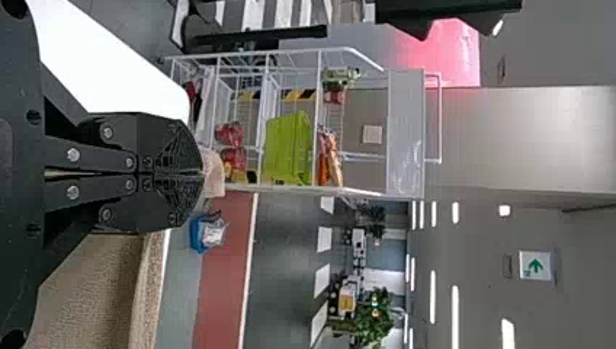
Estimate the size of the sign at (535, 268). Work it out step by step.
Real size ≈ 22.8 cm
Endpoints: (535, 279), (536, 251)
Size in pixels = √((536 − 535)² + (279 − 251)²) = 28 px
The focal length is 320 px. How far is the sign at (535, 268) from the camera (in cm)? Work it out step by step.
Distance = focal length × real size / size in pixels = 320 × 22.8 / 28 = 260.6 cm
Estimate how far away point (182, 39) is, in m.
1.970
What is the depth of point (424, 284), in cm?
926.1
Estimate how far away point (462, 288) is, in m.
5.452
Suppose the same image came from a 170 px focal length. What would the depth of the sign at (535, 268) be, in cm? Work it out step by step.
Distance = focal length × real size / size in pixels = 170 × 22.8 / 28 = 138.4 cm
